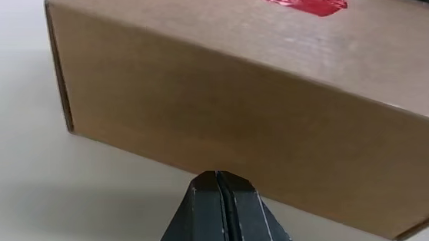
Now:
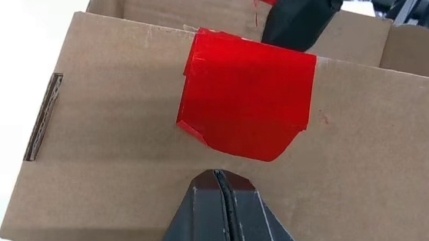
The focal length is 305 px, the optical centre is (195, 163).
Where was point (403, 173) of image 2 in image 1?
out of view
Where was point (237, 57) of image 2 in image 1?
out of view
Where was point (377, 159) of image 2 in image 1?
out of view
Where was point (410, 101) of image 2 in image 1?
out of view
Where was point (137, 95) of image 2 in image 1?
out of view
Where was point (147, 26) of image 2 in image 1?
out of view
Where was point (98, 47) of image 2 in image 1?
out of view
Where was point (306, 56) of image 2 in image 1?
out of view
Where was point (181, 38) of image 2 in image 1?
out of view
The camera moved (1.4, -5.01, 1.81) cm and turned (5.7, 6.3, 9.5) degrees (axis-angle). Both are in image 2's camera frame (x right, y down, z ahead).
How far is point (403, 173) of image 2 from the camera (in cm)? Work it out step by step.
Match in image 1: out of view, so can't triangulate
Depth by eye ~ 10.3 cm
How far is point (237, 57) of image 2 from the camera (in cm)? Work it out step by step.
Match in image 1: out of view, so can't triangulate
Depth by eye ~ 10.9 cm
